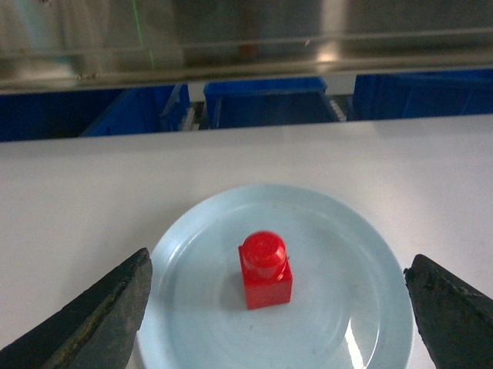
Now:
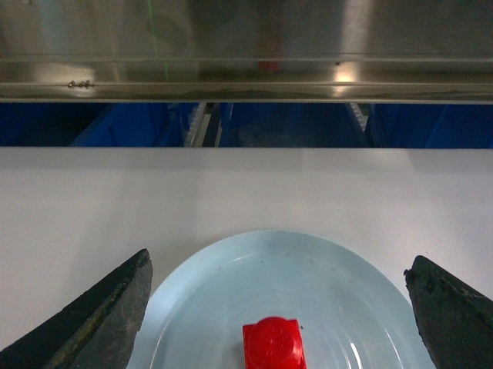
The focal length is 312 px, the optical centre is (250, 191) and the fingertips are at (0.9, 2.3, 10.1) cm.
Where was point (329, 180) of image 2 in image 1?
[307, 148]
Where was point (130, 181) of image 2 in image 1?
[132, 161]
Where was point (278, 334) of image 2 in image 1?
[266, 239]
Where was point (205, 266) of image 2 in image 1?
[204, 216]
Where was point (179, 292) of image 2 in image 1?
[182, 238]
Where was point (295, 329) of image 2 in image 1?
[280, 240]
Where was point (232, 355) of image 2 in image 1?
[231, 282]
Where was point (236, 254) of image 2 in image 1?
[230, 205]
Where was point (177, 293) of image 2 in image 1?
[181, 238]
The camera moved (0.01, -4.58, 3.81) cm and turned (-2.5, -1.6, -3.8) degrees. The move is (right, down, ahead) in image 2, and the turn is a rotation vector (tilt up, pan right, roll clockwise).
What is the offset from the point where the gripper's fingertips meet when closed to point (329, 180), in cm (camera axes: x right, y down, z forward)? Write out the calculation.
Match in image 1: (307, 148)
Lens distortion: small
With the camera's turn undone = (307, 148) rotated by (2.5, 1.6, 3.8) degrees = (320, 138)
Disparity in y = 138 − 180 = -42 px
Pixels from centre = 138 − 191 = -53 px
Depth = (focal length × move down − pixels from centre × move ahead) ÷ disparity = (312 × (-4.58) − (-53) × 3.81) ÷ (-42) = (-1428.96 − (-201.93)) ÷ (-42) = -1227.03 ÷ (-42) = 29.2 cm
Right of the camera = (x − centre x) × depth ÷ focal length = (329 − 250) × 29.2 ÷ 312 = 7.4 cm
Down from the camera = (y − centre y) × depth ÷ focal length = (180 − 191) × 29.2 ÷ 312 = -1.0 cm
From the fingertips = (right, down, depth) − fingertips = (7.4, -1.0, 29.2) − (0.9, 2.3, 10.1) = (6.5, -3.3, 19.1) cm
Between the fingers? no
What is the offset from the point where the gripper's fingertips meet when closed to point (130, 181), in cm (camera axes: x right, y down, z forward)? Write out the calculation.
Match in image 1: (132, 161)
Lens distortion: small
With the camera's turn undone = (132, 161) rotated by (2.5, 1.6, 3.8) degrees = (144, 140)
Disparity in y = 140 − 181 = -41 px
Pixels from centre = 140 − 191 = -51 px
Depth = (focal length × move down − pixels from centre × move ahead) ÷ disparity = (312 × (-4.58) − (-51) × 3.81) ÷ (-41) = (-1428.96 − (-194.31)) ÷ (-41) = -1234.65 ÷ (-41) = 30.1 cm
Right of the camera = (x − centre x) × depth ÷ focal length = (130 − 250) × 30.1 ÷ 312 = -11.6 cm
Down from the camera = (y − centre y) × depth ÷ focal length = (181 − 191) × 30.1 ÷ 312 = -1.0 cm
From the fingertips = (right, down, depth) − fingertips = (-11.6, -1.0, 30.1) − (0.9, 2.3, 10.1) = (-12.5, -3.3, 20.0) cm
Between the fingers? no
